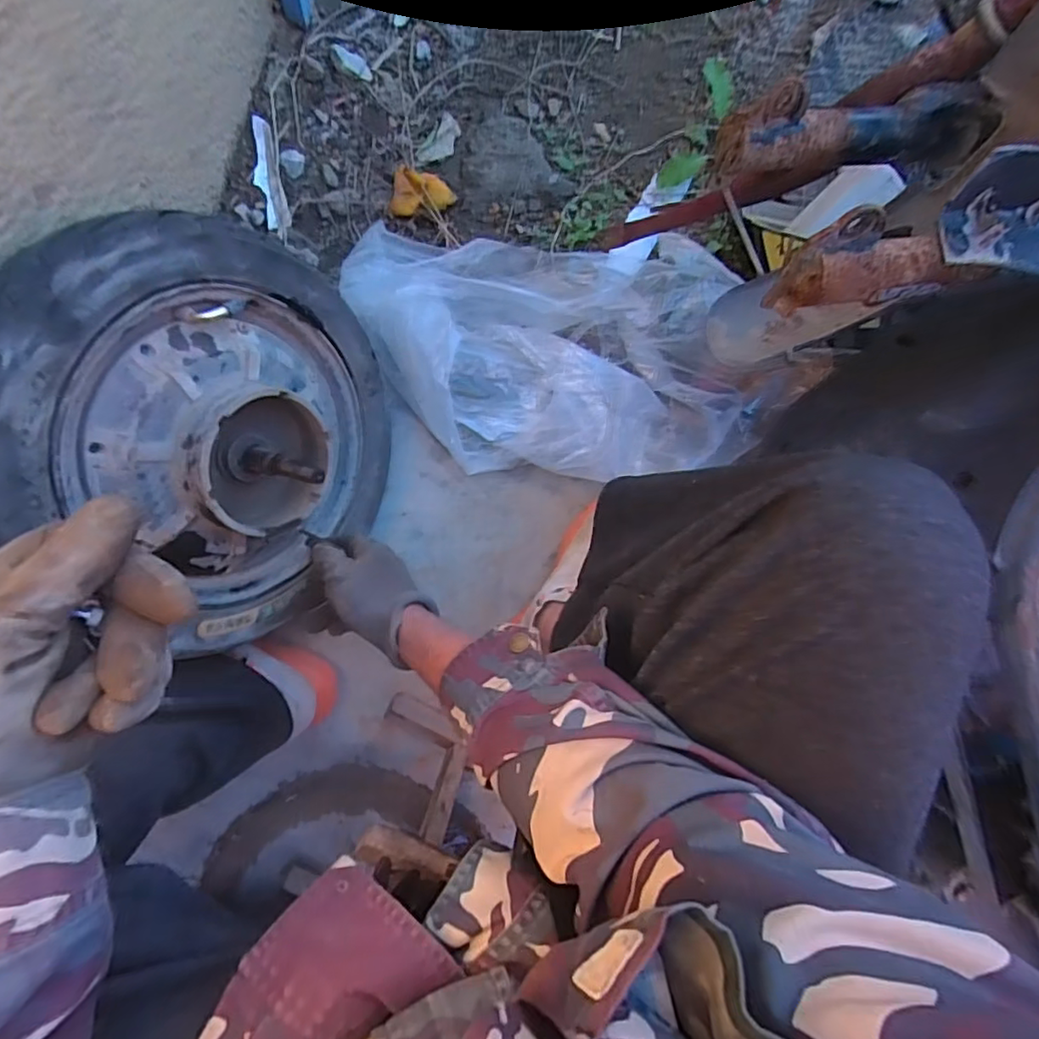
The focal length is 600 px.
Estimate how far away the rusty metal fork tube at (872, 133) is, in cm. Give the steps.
Edges: (716, 133), (997, 120)
Actual size: about 20.9 cm
Size in the image = sqrt((997 - 716)^2 + (133 - 120)^2) = 281 px
Distance = focal length * actual size / size in the image = 600 * 20.9 / 281 = 44.6 cm
